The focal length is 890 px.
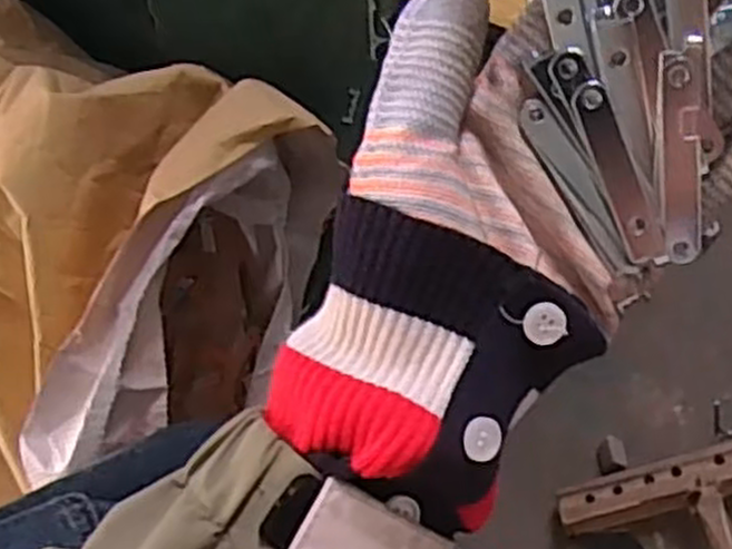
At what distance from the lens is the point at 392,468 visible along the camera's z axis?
0.217 meters

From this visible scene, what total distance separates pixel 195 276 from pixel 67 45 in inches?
8.30

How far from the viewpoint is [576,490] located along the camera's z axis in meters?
0.661

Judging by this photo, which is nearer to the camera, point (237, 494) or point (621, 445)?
point (237, 494)

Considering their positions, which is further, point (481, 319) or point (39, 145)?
point (39, 145)

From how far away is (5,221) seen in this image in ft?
1.820

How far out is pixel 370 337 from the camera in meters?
0.232

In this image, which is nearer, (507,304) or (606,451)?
(507,304)

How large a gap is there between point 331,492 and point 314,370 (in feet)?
0.105

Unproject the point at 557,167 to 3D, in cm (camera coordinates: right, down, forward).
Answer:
(5.3, -3.0, 24.2)

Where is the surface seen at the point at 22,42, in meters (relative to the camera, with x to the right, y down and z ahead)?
(-0.271, -0.184, 0.720)

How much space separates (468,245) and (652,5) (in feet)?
0.264

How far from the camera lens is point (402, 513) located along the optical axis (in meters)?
0.229

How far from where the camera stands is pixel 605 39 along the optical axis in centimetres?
23.1

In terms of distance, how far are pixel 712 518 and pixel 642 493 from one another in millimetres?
50

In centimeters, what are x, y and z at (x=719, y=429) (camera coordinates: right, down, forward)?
(26.1, 11.5, 64.1)

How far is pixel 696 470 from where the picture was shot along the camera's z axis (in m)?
0.627

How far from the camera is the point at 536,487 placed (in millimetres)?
669

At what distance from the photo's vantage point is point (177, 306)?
0.732m

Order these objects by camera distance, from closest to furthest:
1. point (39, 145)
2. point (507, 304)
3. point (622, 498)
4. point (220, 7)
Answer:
point (507, 304) < point (39, 145) < point (622, 498) < point (220, 7)

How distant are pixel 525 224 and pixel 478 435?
0.060 m

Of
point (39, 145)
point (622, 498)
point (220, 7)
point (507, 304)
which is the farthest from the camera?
point (220, 7)

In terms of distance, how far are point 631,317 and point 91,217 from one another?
0.384 m
